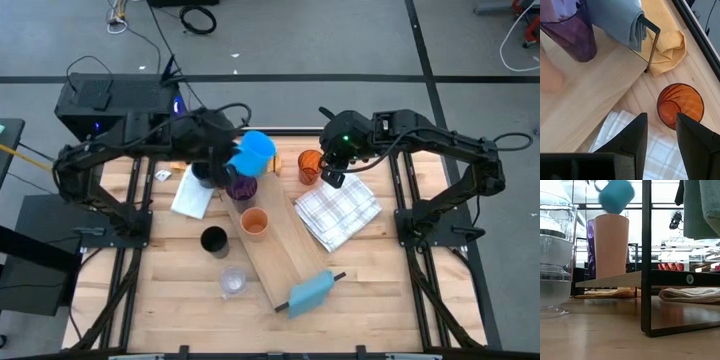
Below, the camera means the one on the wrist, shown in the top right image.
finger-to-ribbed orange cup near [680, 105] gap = 0.302 m.
